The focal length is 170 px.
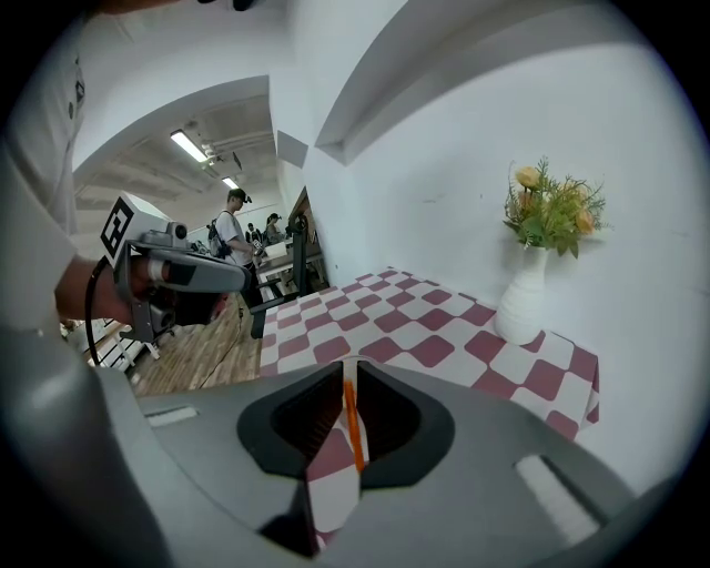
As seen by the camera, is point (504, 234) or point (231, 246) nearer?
point (504, 234)

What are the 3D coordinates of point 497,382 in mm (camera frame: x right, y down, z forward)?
(248, 175, 212)

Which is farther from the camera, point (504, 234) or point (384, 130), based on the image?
point (384, 130)

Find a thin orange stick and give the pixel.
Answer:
(351,422)

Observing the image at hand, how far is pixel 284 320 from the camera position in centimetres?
55.4

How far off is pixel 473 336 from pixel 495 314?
114 mm

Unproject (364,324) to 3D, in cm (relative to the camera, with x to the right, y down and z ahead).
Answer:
(2.7, 12.0, 45.6)

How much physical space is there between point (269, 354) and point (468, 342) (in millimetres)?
491

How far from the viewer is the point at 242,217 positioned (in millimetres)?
4530

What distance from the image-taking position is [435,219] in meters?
0.49

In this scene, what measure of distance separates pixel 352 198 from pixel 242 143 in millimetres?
3076

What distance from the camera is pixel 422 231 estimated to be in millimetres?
560

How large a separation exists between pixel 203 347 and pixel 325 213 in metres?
2.38

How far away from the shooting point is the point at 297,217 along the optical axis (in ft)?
3.75

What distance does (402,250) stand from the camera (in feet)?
2.31

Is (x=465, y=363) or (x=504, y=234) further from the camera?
(x=504, y=234)

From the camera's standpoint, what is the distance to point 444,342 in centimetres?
33.3

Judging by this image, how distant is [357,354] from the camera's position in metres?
0.36
